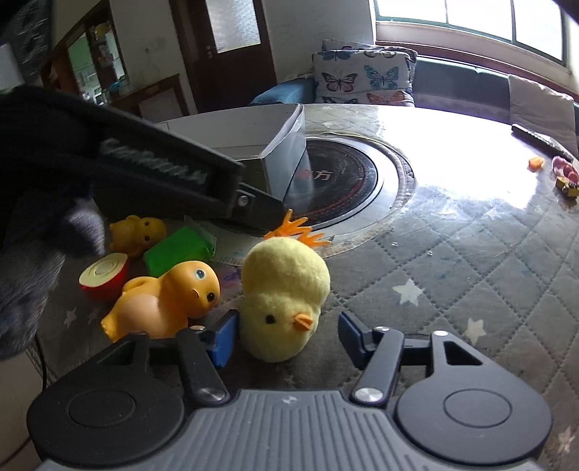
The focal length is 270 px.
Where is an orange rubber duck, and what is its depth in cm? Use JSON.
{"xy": [163, 301], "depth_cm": 16.9}
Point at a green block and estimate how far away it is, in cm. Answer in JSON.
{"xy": [177, 254], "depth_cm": 21.6}
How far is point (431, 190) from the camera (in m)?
0.272
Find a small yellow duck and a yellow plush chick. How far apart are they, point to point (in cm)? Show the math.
Small yellow duck: pixel (139, 232), depth ≈ 24.0 cm
Yellow plush chick: pixel (286, 294), depth ≈ 13.6 cm
Offset across the image ≈ 15.3 cm
Depth offset = 24.0 - 13.6 = 10.4 cm
Straight-line distance = sqrt(offset across the image^2 + depth offset^2) = sqrt(15.3^2 + 10.4^2) = 18.5 cm
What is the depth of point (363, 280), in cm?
20.1
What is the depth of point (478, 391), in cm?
4.8
